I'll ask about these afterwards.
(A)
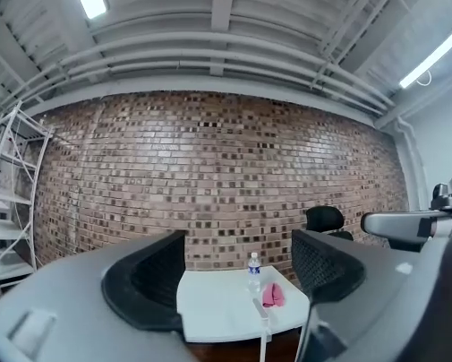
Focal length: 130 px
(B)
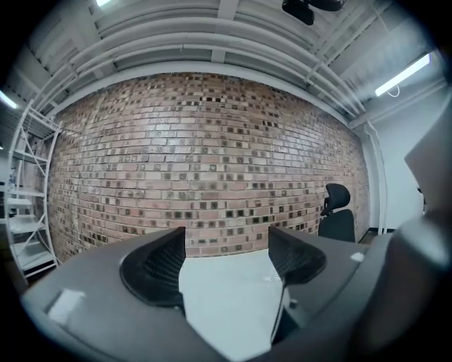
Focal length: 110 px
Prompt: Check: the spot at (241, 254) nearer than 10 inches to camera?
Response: no

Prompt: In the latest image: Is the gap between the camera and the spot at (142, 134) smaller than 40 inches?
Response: yes

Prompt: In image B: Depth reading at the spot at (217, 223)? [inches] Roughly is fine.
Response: Its depth is about 25 inches.

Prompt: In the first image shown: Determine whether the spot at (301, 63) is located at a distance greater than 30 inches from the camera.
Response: yes

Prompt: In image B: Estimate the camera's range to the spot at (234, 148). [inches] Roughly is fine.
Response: Estimated at 28 inches.

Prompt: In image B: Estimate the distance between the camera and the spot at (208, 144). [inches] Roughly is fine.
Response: Roughly 27 inches from the viewpoint.

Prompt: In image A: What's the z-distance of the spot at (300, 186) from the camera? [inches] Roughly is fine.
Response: 42 inches.

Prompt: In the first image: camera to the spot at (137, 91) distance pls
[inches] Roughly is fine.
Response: The depth is 44 inches.

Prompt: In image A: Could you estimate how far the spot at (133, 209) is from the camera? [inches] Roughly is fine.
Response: The camera is 36 inches from the spot at (133, 209).

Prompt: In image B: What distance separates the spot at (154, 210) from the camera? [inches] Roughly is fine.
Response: Somewhere near 22 inches.

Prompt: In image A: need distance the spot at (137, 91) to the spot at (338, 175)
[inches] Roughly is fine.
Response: 90 inches or so.

